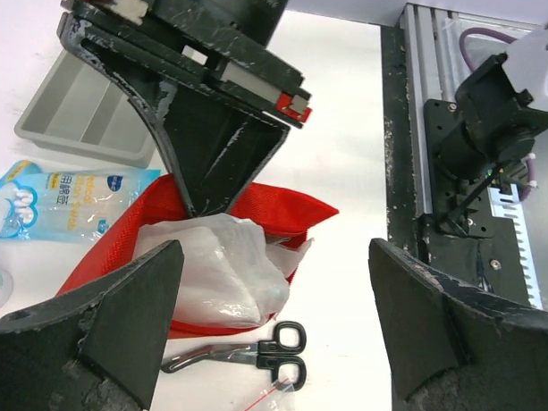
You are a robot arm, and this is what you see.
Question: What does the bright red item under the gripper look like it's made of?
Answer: It seems to be made of fabric.

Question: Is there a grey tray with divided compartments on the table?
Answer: Yes, there is

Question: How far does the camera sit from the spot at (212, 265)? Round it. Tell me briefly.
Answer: Somewhere near 17 cm.

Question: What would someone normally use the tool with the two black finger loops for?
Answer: Cutting things

